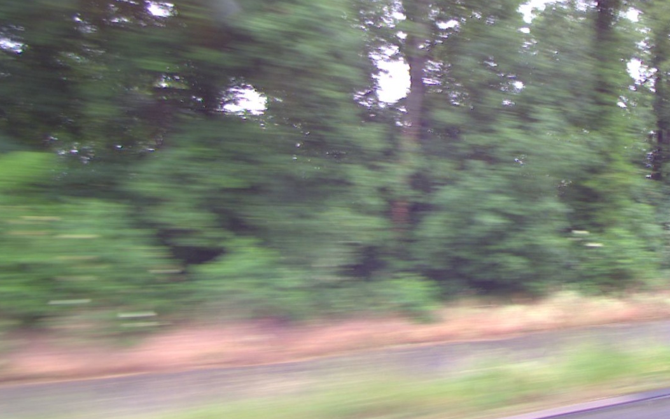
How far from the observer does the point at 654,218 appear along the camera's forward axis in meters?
20.2

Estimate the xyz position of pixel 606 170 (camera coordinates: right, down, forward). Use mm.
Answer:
(7188, -1001, 15849)

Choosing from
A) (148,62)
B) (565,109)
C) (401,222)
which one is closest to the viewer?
(148,62)

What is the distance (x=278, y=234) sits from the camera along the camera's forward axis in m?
11.8

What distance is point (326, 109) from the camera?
530 inches

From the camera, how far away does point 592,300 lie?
11976 millimetres

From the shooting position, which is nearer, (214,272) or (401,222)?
(214,272)

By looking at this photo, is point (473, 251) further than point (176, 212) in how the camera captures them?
Yes

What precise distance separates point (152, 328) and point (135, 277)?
753 mm

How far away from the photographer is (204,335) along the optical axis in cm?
908

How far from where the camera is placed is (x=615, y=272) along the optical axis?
1396 centimetres

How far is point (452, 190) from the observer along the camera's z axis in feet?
42.8

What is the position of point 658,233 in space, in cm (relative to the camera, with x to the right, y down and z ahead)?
(1042, 74, 1907)

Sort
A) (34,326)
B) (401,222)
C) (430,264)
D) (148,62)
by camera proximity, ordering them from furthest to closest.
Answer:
(401,222)
(430,264)
(148,62)
(34,326)

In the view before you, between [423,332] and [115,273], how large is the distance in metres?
4.72

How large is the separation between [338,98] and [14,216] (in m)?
6.90

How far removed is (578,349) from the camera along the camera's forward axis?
6.96m

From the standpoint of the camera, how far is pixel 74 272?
9.00 metres

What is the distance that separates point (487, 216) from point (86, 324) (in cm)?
758

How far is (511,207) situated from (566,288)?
6.59 ft

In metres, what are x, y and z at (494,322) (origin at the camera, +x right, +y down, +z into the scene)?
(2.79, 1.90, 10.66)

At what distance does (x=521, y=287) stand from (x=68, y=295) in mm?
9566

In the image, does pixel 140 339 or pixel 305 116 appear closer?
pixel 140 339
